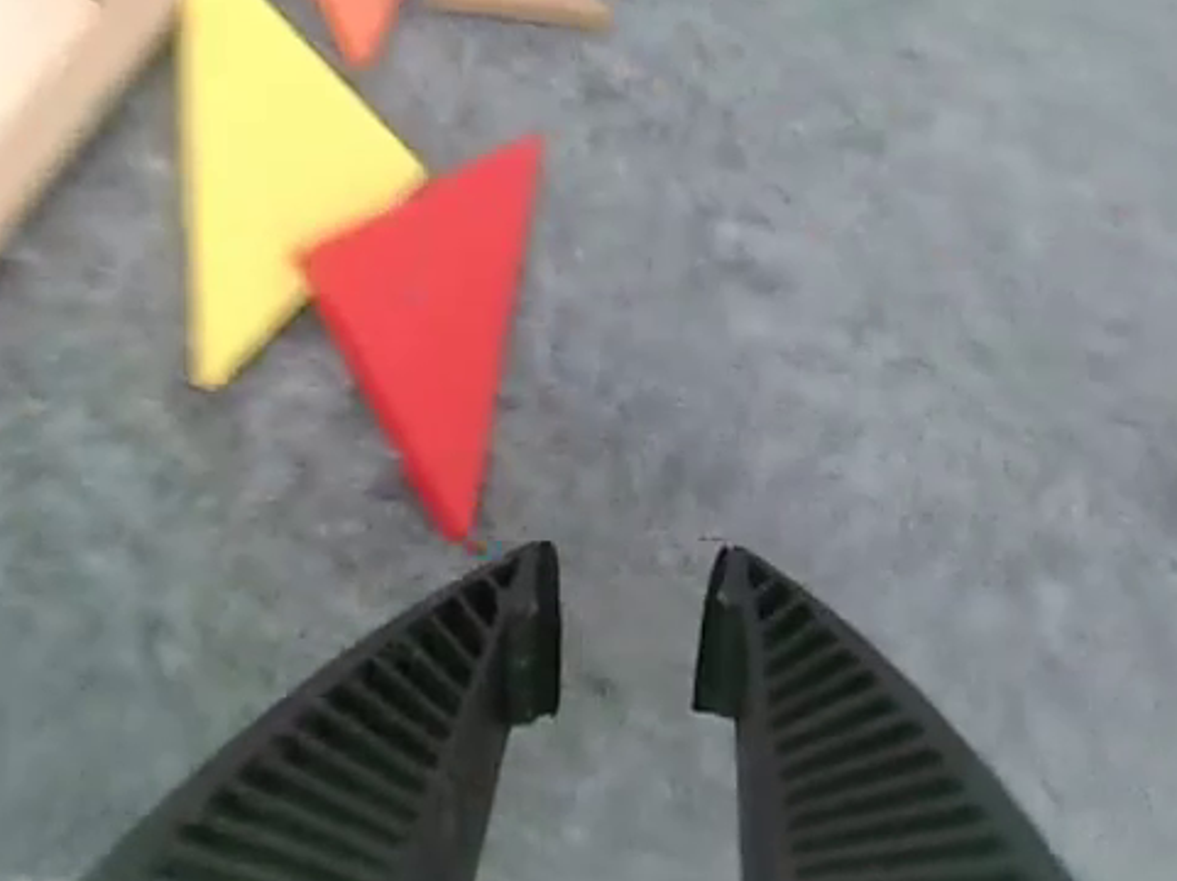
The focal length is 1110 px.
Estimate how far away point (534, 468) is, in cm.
25.7
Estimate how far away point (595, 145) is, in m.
0.281
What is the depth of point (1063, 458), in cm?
35.8
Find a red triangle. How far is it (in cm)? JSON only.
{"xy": [429, 316], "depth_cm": 24.1}
